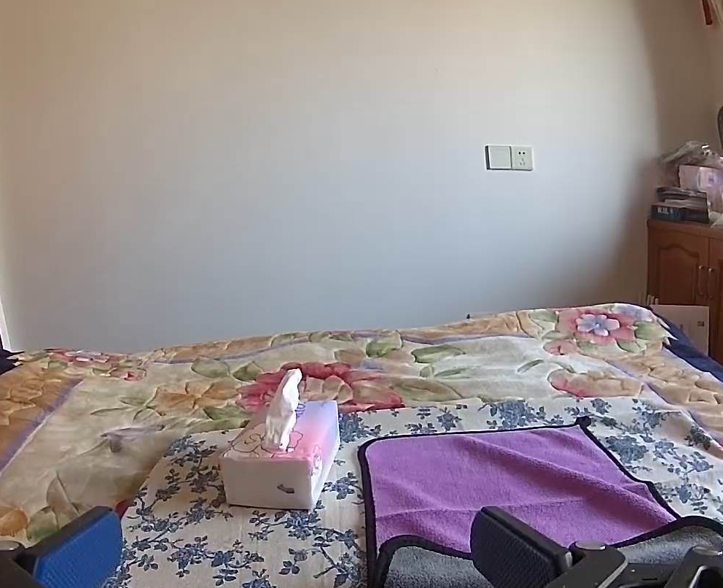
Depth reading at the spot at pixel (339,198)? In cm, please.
180 centimetres
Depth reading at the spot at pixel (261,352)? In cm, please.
104 centimetres
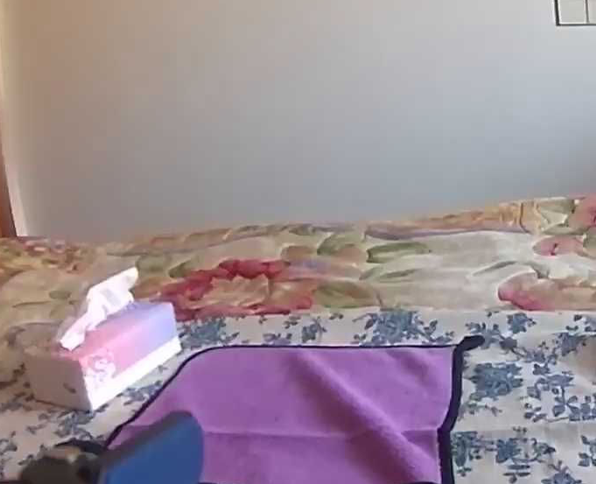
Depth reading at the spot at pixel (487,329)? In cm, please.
65 centimetres
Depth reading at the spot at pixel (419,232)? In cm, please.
105 centimetres
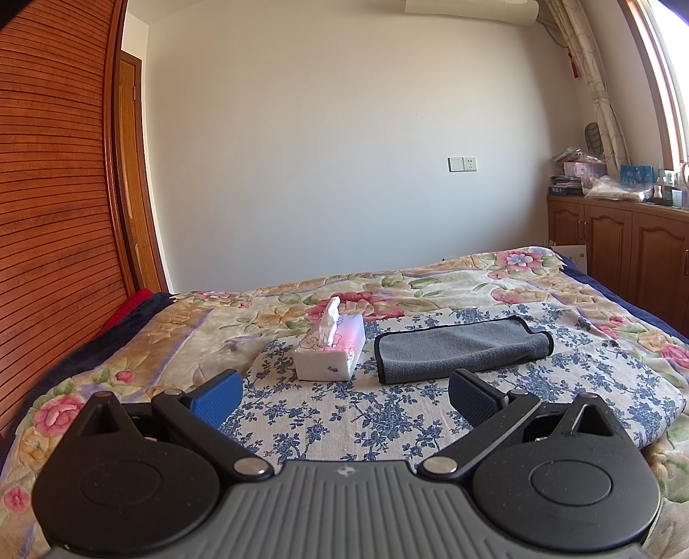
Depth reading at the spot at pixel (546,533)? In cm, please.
3 centimetres
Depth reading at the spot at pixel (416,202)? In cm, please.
173 centimetres
